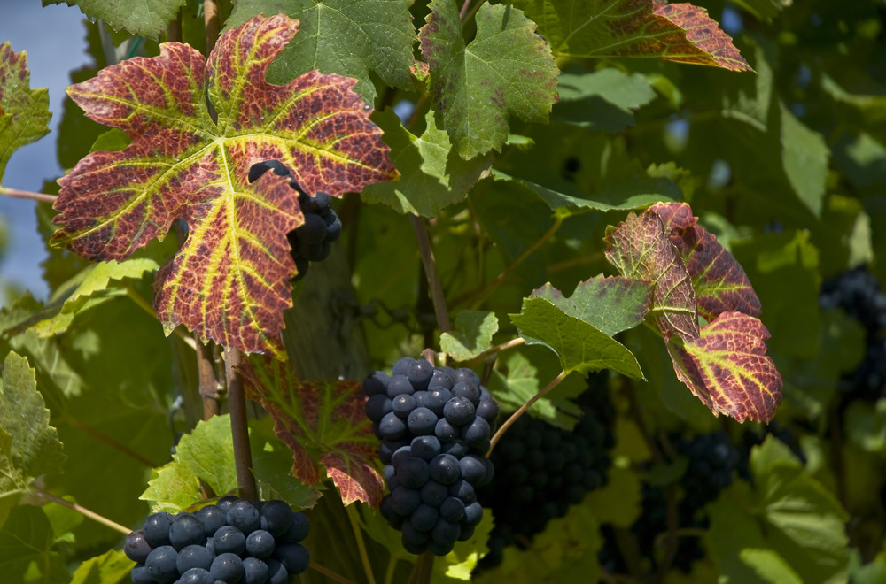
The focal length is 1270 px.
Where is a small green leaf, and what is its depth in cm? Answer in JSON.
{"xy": [604, 196], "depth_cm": 93.4}
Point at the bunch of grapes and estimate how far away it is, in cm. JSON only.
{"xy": [431, 450], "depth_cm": 75.2}
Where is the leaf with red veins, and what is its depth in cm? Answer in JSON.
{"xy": [217, 174], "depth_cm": 74.2}
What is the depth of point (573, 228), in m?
1.013
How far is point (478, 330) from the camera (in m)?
0.820
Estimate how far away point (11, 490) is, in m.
0.811
